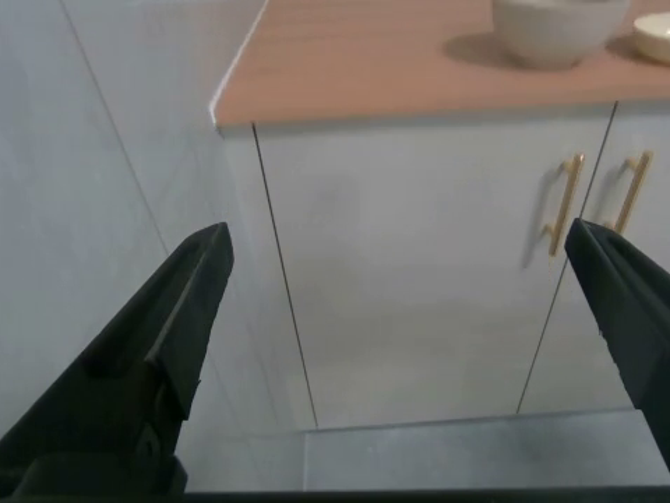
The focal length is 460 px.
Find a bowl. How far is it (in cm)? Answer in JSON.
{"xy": [552, 32], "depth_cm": 45.4}
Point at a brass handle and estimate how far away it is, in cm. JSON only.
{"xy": [572, 165], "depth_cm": 51.9}
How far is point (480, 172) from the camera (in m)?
0.530
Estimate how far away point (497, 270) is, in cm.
64.3
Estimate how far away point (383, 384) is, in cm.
80.3
